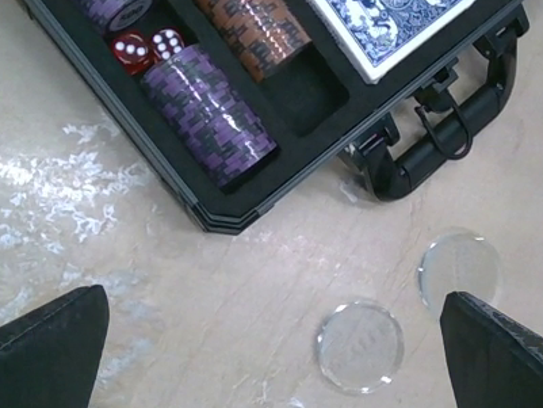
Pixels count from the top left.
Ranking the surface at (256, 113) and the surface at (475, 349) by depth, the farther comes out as the surface at (256, 113).
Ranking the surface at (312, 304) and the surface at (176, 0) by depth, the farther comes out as the surface at (312, 304).
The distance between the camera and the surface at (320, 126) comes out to 0.33 meters.
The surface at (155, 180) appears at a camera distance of 0.35 meters.
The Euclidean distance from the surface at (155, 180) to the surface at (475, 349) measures 0.26 meters.
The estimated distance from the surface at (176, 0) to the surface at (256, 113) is 0.07 meters.
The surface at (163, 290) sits 0.35 meters from the camera.
